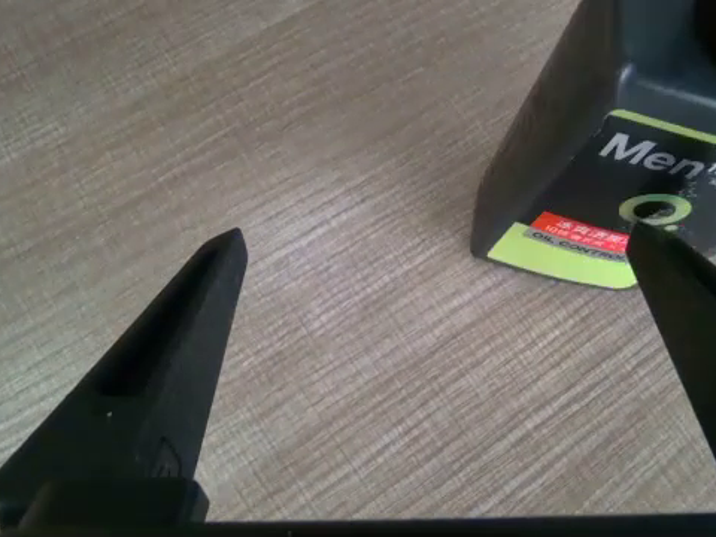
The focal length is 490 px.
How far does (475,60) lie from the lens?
0.21m

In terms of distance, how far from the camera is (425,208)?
192 mm

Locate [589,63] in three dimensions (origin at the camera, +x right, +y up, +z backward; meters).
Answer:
(0.047, 0.042, -0.095)

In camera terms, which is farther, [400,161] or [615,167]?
[400,161]

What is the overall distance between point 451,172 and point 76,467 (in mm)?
163

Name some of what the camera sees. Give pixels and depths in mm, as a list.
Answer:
- dark grey container (682, 134): 93 mm

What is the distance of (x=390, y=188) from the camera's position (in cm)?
19.4

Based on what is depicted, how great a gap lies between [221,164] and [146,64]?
5.4 cm

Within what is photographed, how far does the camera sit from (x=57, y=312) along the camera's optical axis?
183 millimetres

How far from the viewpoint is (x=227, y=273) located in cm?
11.4

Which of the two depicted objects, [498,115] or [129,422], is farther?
[498,115]

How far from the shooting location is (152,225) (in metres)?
0.19

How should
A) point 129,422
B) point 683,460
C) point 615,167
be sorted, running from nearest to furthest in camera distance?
point 129,422 < point 615,167 < point 683,460

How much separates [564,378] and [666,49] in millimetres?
127

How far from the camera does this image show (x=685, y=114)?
8.9cm

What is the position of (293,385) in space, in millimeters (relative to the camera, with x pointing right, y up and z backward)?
(-23, -42, -179)

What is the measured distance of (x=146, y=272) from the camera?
18.7 cm

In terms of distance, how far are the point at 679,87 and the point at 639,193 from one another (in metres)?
0.04
